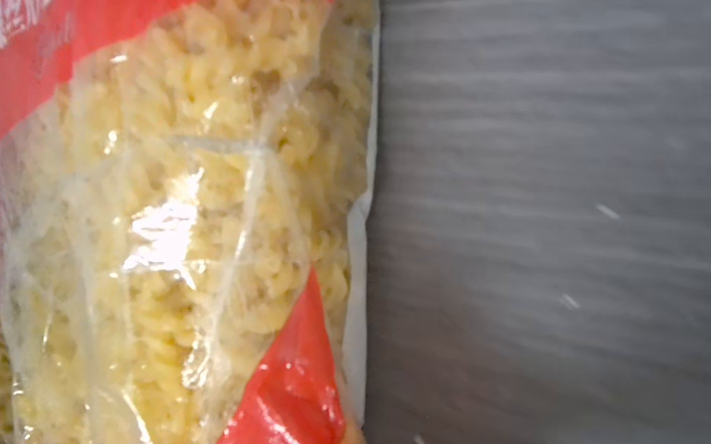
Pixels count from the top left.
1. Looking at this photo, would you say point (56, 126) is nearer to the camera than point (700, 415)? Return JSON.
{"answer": false}
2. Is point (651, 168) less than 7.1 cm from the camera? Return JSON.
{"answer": false}
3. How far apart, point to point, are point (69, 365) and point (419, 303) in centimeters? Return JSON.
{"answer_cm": 9.0}
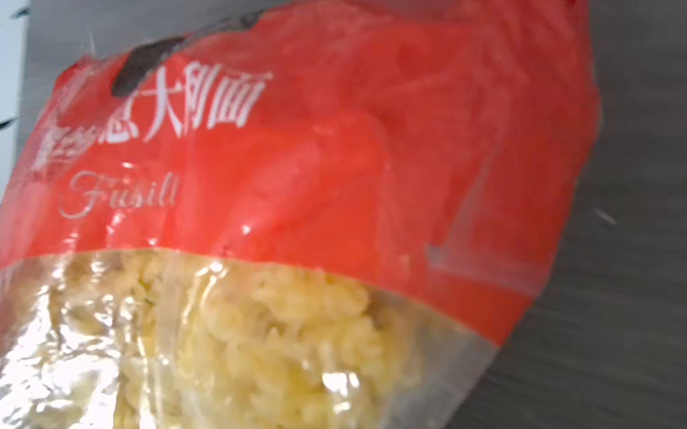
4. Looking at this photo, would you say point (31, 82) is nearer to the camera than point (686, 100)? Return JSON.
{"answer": false}
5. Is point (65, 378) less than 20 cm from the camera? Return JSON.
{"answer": true}
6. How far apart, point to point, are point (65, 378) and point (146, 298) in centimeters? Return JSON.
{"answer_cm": 3.0}
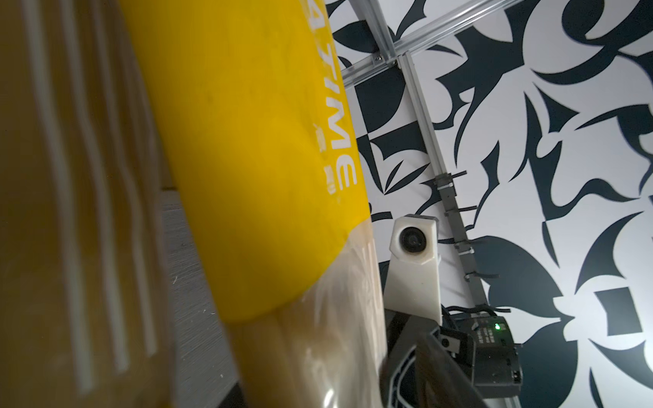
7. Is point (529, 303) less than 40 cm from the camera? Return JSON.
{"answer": false}
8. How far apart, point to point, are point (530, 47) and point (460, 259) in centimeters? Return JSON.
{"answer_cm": 48.0}
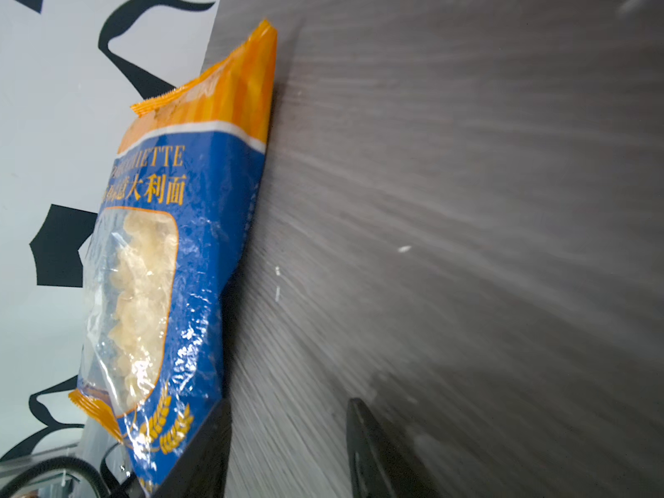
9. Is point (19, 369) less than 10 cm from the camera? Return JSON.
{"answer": false}
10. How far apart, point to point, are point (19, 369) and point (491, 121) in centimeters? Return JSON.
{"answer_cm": 52.4}
